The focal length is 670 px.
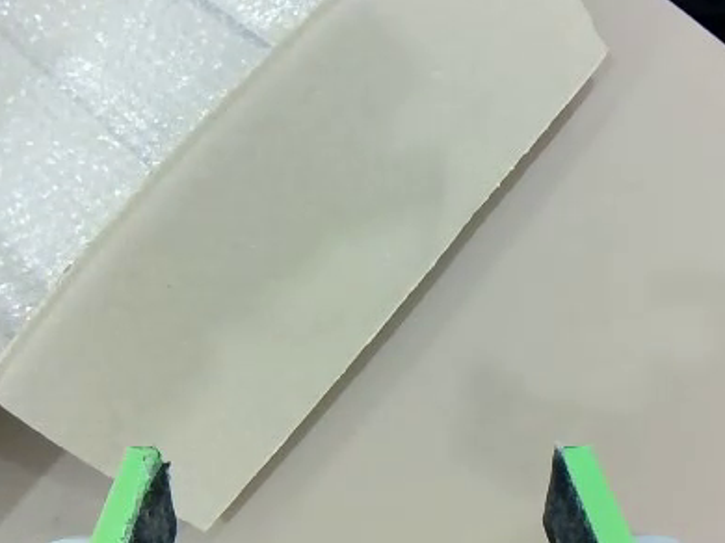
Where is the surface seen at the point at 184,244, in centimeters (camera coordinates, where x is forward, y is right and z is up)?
(26.6, -7.2, 1.1)

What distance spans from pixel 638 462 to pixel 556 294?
99 millimetres

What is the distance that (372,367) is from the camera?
33.3 centimetres

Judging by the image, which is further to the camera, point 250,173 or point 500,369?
point 500,369

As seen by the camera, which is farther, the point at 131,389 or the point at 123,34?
the point at 123,34

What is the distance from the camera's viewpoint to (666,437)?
0.321 meters

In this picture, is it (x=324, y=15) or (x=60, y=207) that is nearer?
(x=324, y=15)

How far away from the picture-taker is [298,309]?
29.2 cm

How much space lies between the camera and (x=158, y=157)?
0.355m

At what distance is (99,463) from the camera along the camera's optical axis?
265 millimetres

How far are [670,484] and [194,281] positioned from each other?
0.850 feet

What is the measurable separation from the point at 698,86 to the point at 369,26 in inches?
8.68

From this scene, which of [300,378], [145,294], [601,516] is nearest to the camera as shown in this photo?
[601,516]

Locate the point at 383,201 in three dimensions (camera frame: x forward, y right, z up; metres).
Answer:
(0.301, 0.009, 0.031)

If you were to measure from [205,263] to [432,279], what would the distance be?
0.406 ft

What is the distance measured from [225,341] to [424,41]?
0.161m

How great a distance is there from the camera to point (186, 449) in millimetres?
281

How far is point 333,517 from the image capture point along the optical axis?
1.040 ft

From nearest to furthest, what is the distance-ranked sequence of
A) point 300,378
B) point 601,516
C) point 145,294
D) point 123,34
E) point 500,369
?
point 601,516, point 145,294, point 300,378, point 500,369, point 123,34

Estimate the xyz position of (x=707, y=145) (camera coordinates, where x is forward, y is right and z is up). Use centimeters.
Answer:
(35.9, 20.4, 7.7)

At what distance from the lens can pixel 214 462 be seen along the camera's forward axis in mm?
287

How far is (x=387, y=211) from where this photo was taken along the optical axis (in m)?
0.302

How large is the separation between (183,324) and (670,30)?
0.338m
